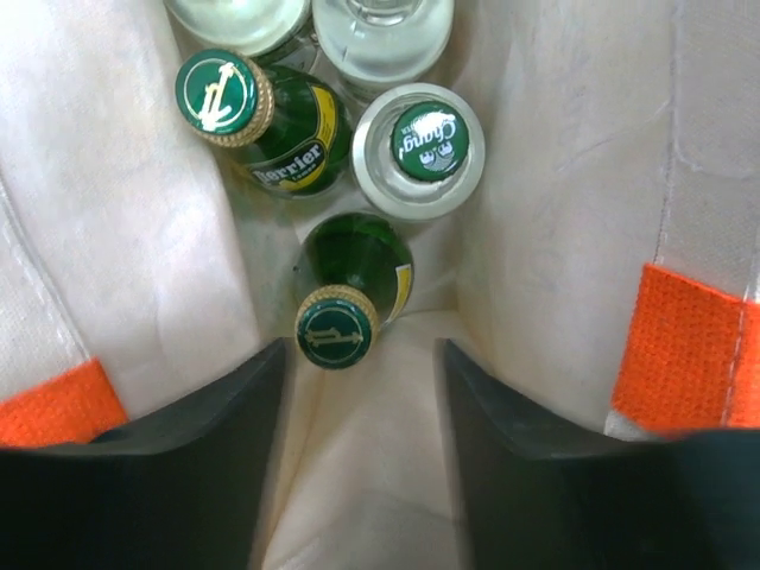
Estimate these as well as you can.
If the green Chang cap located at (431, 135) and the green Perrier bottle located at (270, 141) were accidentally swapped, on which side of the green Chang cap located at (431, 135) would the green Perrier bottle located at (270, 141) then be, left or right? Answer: right
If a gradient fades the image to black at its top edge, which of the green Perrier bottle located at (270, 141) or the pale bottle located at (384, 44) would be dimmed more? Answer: the pale bottle
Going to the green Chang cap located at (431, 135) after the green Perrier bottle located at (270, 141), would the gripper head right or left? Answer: right
